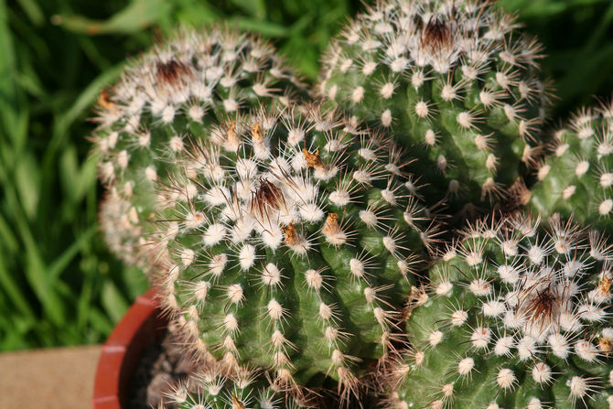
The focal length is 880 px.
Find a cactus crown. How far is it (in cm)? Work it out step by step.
Pixel: (291, 244)
Opposite edges: (274, 113), (305, 384)
Size in the image = √((305 - 274)² + (384 - 113)²) = 273 px
Real size ≈ 6.8 cm
Distance = focal length × real size / size in the image = 880 × 6.8 / 273 = 21.9 cm
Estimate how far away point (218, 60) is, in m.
0.27
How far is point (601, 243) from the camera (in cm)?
22.9
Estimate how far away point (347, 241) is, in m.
0.21
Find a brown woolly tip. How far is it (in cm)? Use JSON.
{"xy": [266, 199], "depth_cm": 21.5}
